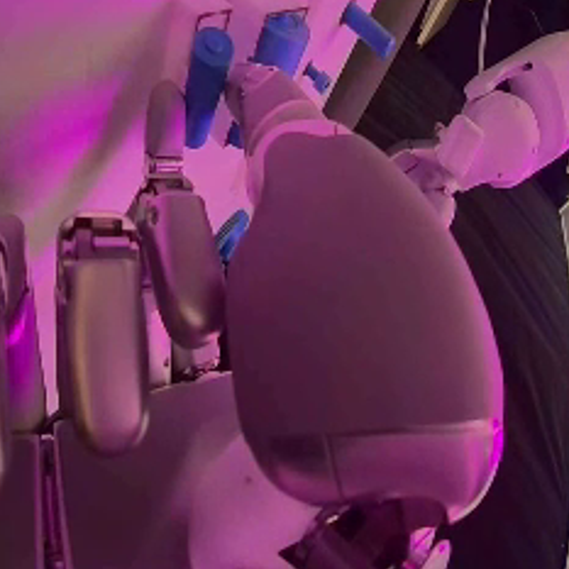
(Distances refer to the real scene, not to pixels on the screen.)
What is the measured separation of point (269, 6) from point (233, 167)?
0.504ft

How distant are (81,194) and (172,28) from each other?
68mm

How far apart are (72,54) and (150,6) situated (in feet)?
0.101

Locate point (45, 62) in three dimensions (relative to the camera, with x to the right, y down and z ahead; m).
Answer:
(-0.068, -0.049, 0.067)

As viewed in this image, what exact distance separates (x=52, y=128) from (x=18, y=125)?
13mm

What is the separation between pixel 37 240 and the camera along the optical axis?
0.111 meters

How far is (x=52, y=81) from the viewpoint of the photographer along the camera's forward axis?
0.242ft

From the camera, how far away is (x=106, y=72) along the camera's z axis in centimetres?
8.9

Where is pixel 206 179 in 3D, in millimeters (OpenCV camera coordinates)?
(-57, -62, 231)

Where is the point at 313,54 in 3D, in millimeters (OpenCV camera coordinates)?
(27, -139, 227)

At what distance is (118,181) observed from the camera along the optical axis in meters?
0.134

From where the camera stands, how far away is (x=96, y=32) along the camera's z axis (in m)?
0.076

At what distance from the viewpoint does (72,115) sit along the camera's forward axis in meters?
0.089

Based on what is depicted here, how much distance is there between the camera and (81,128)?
96 mm

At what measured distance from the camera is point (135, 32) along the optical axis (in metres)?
0.088

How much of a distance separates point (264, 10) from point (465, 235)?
60.70 inches

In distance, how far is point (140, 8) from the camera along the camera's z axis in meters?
0.083
